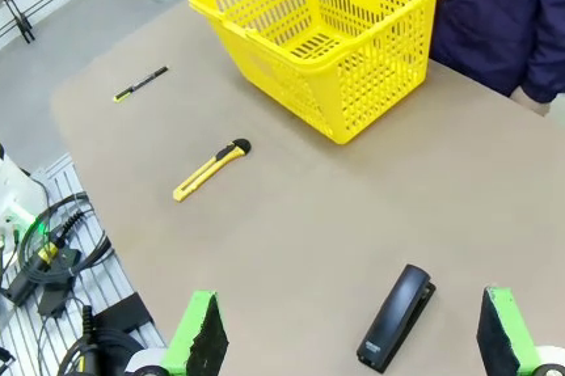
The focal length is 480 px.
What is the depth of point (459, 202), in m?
0.602
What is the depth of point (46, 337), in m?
0.727
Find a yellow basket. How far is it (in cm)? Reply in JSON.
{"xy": [323, 21], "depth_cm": 90.0}
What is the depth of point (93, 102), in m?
0.926
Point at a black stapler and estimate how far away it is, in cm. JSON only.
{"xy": [404, 304], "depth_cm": 47.5}
